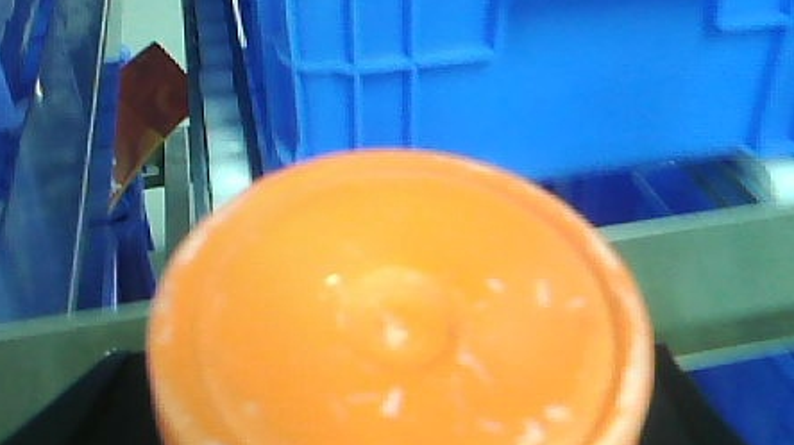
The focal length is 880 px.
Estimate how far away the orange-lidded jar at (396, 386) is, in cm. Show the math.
Physical span ≈ 4.7 cm
Opposite edges: (151, 386), (653, 386)
Span in pixels = 653 − 151 = 502 px
Distance from the camera = focal length × physical span ÷ span in pixels = 880 × 4.7 ÷ 502 = 8.2 cm
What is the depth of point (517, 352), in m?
0.083
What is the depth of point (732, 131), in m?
0.465
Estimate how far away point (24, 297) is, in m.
0.369
